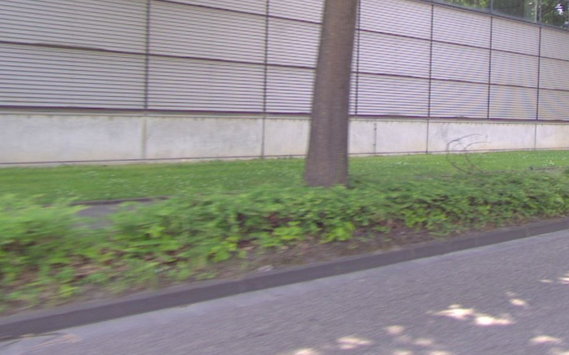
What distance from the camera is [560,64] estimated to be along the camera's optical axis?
2023cm

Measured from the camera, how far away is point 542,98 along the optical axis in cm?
1982

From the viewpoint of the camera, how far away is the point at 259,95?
1401 cm

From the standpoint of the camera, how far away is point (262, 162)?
1301 centimetres

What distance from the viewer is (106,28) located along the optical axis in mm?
12132

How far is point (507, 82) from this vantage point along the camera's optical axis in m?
18.7

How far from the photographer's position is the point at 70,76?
11.9 metres

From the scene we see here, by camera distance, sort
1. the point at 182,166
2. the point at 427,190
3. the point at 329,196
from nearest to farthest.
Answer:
the point at 329,196
the point at 427,190
the point at 182,166

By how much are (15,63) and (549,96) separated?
1661 cm

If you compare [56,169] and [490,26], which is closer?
[56,169]

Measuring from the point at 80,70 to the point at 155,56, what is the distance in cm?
147

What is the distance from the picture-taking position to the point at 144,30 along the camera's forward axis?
12479mm

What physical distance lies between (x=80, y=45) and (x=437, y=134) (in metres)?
10.0

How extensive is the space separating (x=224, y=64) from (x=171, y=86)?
1.31m

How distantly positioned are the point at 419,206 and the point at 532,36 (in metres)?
15.0

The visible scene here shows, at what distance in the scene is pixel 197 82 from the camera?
1322 cm

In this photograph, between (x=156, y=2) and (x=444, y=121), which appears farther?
(x=444, y=121)

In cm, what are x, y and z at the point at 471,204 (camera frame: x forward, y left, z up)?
(746, -242, -35)

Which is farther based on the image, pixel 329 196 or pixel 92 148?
pixel 92 148

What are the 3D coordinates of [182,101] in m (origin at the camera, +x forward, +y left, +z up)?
(13.08, 2.12, 1.58)

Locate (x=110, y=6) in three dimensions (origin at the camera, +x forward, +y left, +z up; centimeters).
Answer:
(1214, 335, 326)

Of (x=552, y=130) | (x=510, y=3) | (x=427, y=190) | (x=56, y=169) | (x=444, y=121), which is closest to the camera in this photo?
(x=427, y=190)

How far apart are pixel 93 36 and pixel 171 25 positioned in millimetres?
1546
